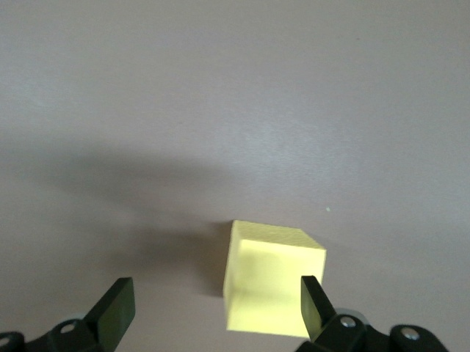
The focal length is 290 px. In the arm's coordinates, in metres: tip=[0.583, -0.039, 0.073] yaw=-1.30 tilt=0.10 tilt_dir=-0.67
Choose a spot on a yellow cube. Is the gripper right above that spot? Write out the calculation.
Yellow cube: pixel (269, 257)
Where the gripper would land: (215, 242)
Gap right in the image ≈ 0.035 m
Gap up in the image ≈ 0.004 m
Image right, in the arm's axes = (cos(yaw), sin(yaw)) = (cos(-1.30), sin(-1.30)) = (0.267, -0.964)
Image up, in the arm's axes = (-sin(yaw), cos(yaw)) = (0.964, 0.267)
Move = gap right · image right + gap up · image up = 0.035 · (0.267, -0.964) + 0.004 · (0.964, 0.267) = (0.013, -0.033) m
New position = tip + move = (0.583, -0.039) + (0.013, -0.033) = (0.596, -0.072) m
Distance to move = √(0.013² + (-0.033)²) = 0.035 m
Lined up (within 0.02 m)? 0.035 ≥ 0.02, so no
